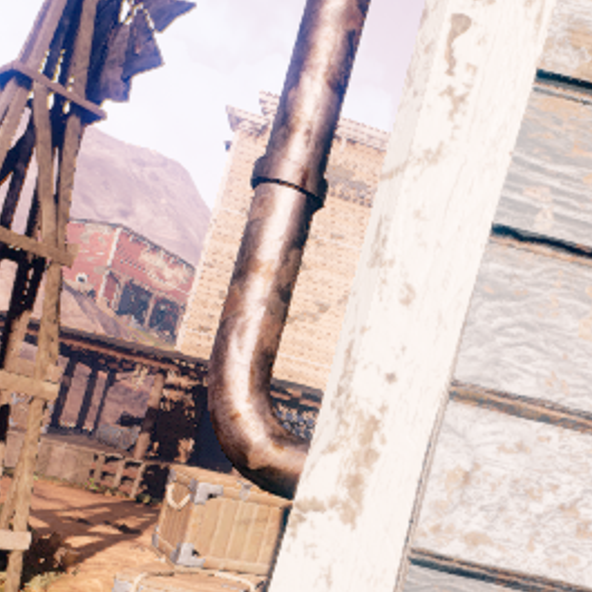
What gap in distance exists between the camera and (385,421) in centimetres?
86

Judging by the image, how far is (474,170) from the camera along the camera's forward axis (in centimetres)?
92

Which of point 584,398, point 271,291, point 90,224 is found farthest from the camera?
point 90,224

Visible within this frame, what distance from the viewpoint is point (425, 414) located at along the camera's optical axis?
0.85m

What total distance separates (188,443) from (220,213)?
7.32 metres

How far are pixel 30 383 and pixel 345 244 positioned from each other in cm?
1671

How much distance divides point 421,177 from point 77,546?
1159 cm

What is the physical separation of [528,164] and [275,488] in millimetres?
1187

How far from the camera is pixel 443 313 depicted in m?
0.88

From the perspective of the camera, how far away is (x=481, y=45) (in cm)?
96

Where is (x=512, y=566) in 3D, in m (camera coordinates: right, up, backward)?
(0.26, -0.33, -0.80)

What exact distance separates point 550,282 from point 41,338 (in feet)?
27.0

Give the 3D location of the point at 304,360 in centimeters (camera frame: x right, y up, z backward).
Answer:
(41, -217, -2340)

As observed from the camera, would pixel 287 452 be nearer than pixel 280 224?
Yes

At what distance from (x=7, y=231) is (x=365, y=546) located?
8.17 m

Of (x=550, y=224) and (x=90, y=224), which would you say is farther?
(x=90, y=224)

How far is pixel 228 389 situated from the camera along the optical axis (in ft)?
6.27

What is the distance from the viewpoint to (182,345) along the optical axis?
2357 centimetres

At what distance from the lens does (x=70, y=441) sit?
20.5 metres

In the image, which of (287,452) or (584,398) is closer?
(584,398)

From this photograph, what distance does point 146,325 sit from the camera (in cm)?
5610

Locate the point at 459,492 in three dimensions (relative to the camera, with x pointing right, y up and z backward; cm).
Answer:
(20, -24, -85)

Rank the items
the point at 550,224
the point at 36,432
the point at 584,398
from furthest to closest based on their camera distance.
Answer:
1. the point at 36,432
2. the point at 550,224
3. the point at 584,398
